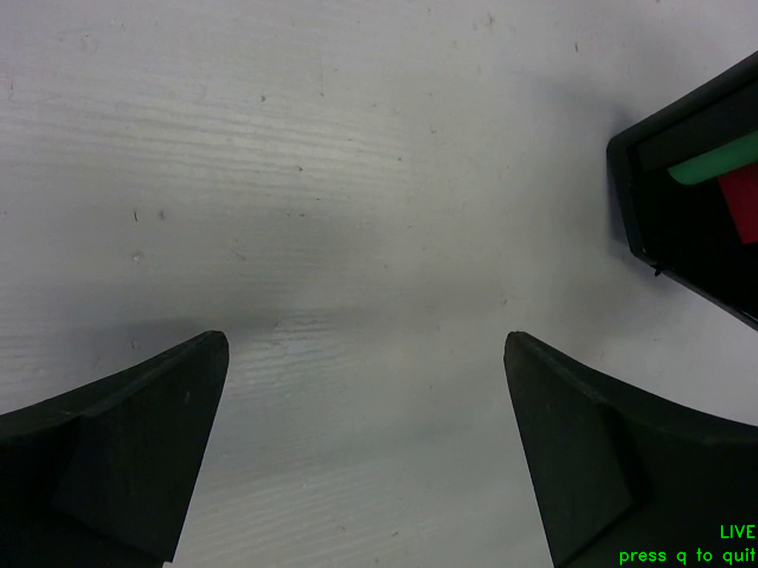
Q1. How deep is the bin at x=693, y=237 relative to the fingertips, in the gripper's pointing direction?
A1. Approximately 0.108 meters

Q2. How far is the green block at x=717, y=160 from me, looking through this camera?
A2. Approximately 0.229 meters

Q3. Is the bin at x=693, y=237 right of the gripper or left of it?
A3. Right

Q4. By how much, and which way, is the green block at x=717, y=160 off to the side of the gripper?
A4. Right 0.175 meters

